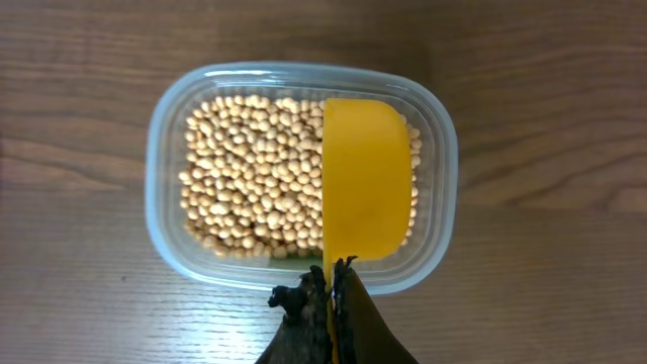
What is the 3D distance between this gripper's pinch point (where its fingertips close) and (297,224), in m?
0.096

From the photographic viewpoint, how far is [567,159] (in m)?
0.245

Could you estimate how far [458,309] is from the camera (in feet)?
0.811

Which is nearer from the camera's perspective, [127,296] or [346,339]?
[346,339]

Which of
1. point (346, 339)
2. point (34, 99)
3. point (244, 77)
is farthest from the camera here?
point (34, 99)

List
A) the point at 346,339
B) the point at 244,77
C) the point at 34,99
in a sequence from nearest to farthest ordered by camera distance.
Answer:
1. the point at 346,339
2. the point at 244,77
3. the point at 34,99

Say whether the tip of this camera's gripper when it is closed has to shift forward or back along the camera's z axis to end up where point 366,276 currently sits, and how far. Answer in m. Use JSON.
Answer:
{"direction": "forward", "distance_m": 0.083}

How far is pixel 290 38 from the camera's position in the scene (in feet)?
0.777

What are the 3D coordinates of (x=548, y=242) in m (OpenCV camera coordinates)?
(0.173, 0.047, 0.247)

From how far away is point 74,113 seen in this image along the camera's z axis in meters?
0.235

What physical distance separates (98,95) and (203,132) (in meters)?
0.112

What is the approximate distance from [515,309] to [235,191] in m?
0.226

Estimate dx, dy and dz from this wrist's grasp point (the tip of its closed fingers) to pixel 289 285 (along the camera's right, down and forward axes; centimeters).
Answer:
(-1.6, 2.0, 7.7)

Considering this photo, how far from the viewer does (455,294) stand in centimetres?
24.7

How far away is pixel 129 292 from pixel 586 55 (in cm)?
38.4

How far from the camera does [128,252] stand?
0.240 meters

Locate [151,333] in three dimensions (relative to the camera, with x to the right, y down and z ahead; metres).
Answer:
(-0.127, 0.114, 0.243)

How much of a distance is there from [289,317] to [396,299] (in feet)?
0.637

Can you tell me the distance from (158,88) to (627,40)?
0.348 m

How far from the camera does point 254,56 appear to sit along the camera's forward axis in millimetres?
237

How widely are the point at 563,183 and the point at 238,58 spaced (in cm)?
26.0

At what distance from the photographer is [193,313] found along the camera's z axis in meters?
0.244

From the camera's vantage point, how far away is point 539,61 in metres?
0.242

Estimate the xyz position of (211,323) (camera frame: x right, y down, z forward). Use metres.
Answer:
(-0.081, 0.107, 0.244)

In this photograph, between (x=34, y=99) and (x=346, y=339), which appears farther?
(x=34, y=99)

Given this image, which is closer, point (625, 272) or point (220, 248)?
point (220, 248)

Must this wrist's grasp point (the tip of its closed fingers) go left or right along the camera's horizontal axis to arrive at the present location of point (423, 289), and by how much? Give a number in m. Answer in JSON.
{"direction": "right", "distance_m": 0.078}
